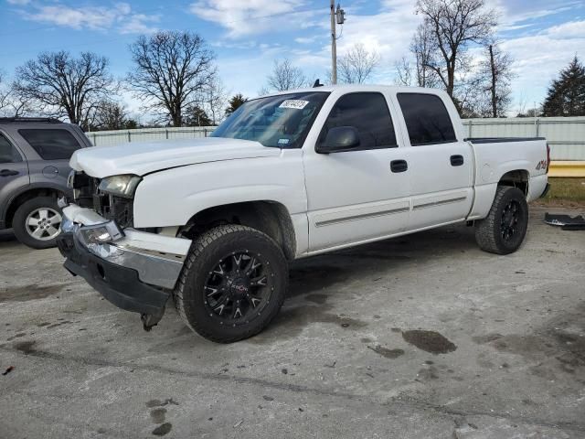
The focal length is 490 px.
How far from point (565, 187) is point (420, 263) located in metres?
7.62

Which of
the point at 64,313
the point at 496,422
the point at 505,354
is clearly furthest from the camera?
the point at 64,313

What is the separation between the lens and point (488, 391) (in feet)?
9.04

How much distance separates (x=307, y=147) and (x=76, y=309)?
245 centimetres

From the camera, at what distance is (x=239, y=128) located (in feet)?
14.6

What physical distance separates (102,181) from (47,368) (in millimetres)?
1266

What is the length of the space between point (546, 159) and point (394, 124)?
282 cm

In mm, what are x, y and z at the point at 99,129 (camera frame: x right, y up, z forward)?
(-19518, 9090, 49219)

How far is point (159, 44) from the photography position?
173 feet

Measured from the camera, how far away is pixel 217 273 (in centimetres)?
330

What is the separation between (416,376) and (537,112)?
52137 millimetres

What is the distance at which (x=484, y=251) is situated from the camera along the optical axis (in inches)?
231

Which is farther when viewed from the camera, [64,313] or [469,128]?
[469,128]

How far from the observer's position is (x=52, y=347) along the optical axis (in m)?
3.48

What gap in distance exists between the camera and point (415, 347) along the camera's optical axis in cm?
333

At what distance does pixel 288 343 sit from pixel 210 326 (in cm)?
57

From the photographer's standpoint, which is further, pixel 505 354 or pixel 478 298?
pixel 478 298

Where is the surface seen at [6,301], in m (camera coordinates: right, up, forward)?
(-2.66, -0.76, 4.53)

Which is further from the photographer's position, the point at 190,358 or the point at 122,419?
the point at 190,358

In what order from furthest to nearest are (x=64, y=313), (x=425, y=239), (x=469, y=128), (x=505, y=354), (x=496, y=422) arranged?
(x=469, y=128) → (x=425, y=239) → (x=64, y=313) → (x=505, y=354) → (x=496, y=422)

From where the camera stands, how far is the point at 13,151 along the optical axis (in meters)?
6.70

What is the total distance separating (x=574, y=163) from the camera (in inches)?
463

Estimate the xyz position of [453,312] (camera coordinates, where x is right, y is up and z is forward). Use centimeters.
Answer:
(131, -76, 397)
